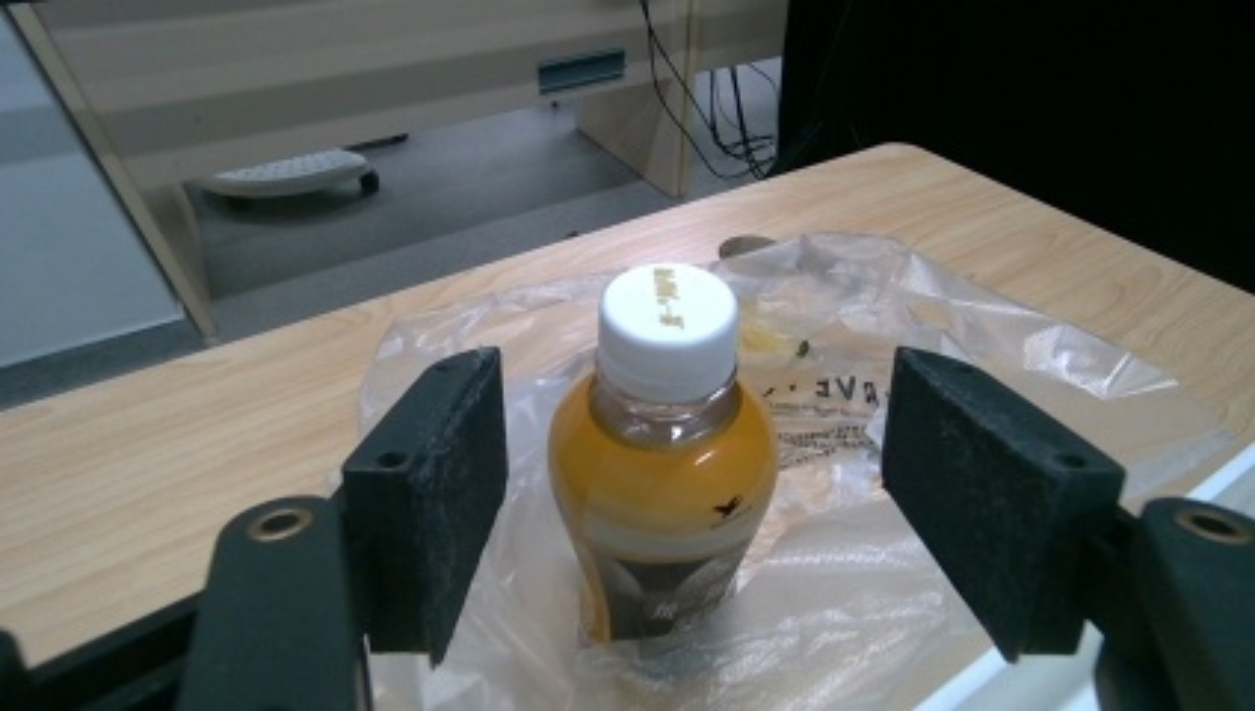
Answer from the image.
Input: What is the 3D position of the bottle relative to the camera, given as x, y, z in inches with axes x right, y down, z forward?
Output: (0.3, 0.6, 5.6)
